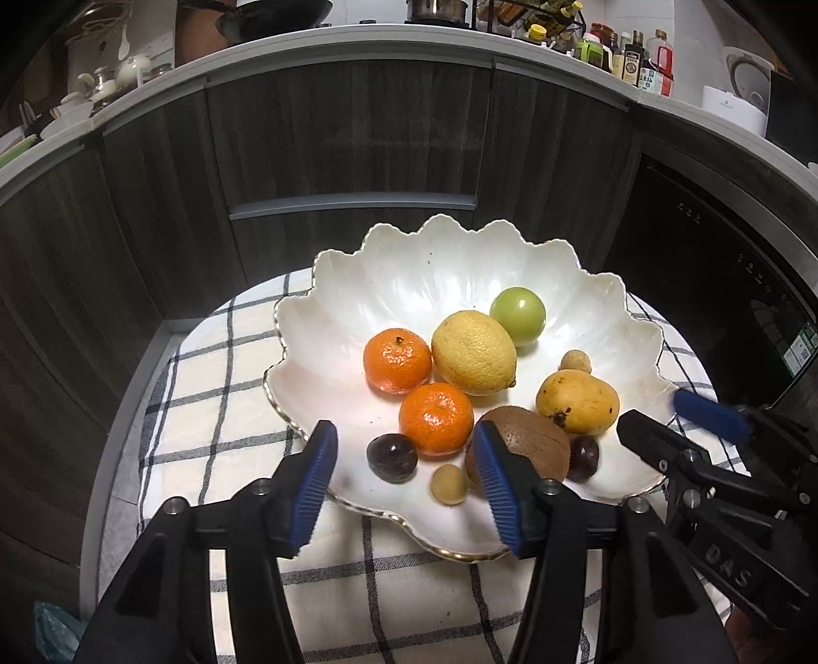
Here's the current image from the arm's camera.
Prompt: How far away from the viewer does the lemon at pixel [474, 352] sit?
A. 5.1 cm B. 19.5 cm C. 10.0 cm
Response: B

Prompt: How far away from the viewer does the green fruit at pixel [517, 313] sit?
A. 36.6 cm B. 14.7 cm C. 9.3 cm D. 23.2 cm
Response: D

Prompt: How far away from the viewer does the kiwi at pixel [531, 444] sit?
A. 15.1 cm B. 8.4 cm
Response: A

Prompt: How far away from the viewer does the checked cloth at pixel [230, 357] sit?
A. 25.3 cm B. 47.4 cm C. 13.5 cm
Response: A

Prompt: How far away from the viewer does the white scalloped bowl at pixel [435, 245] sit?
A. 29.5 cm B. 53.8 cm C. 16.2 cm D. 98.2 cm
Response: A

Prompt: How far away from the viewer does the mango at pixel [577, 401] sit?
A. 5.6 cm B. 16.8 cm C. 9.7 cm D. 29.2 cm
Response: B

